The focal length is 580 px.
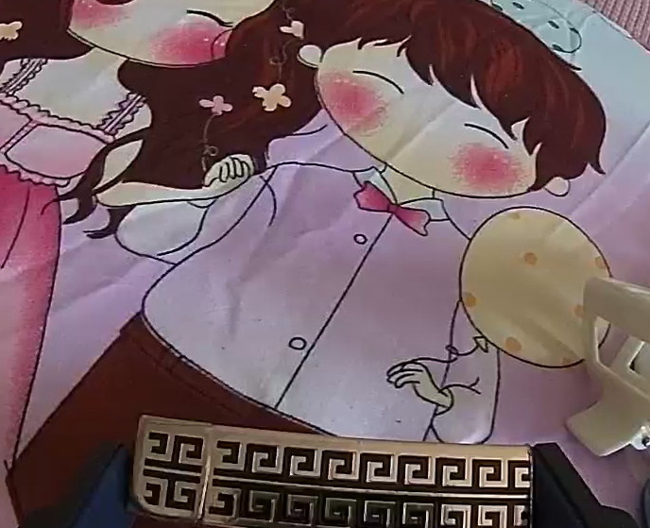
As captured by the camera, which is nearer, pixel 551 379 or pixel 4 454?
pixel 4 454

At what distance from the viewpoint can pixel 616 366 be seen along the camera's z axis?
0.532ft

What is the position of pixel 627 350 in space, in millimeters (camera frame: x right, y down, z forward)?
(92, 25, 159)

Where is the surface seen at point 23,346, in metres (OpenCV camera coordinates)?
(-0.075, 0.020, 0.129)

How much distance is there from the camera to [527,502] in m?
0.096

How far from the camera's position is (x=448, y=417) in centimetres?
15.1

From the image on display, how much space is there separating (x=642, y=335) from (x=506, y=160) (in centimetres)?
9.5

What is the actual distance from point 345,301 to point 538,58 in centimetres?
17.9

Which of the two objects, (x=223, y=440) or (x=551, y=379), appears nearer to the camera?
(x=223, y=440)

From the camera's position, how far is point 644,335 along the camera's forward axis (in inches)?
5.47

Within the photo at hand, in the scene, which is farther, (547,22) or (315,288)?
(547,22)

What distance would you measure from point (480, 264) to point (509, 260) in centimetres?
1.2

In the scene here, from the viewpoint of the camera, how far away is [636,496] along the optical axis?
15.1 cm

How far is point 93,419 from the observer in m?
0.125

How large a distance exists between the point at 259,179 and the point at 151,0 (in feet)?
0.326

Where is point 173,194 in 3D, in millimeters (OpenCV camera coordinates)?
(-45, -21, 169)

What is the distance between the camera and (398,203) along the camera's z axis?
189 mm

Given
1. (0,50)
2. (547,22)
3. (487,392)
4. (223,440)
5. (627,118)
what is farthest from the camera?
(547,22)

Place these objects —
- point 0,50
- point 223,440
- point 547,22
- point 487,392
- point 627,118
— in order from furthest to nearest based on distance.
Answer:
point 547,22, point 627,118, point 0,50, point 487,392, point 223,440

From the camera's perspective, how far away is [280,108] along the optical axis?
7.82 inches

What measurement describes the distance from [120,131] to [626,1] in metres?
0.407

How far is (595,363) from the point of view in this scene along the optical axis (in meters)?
0.169

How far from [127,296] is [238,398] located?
1.57 inches
